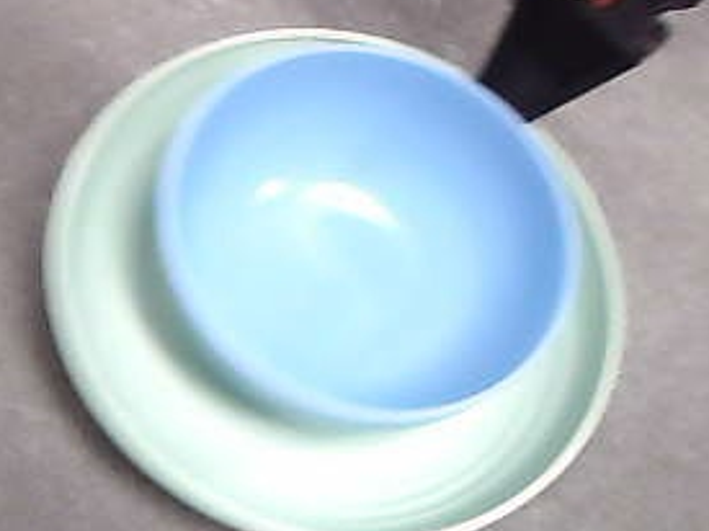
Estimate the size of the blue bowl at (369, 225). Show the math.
True span ≈ 14.5 cm
Edge pixels: (255, 70), (474, 398)
Span in the image = √((474 - 255)² + (398 - 70)²) = 394 px
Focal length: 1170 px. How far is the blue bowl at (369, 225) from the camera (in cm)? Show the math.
Depth = focal length × true span / span in the image = 1170 × 14.5 / 394 = 43.1 cm
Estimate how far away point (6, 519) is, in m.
0.394
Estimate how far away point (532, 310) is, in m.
0.425
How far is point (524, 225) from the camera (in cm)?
44.0
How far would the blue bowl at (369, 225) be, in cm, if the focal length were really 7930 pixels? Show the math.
Depth = focal length × true span / span in the image = 7930 × 14.5 / 394 = 291.8 cm
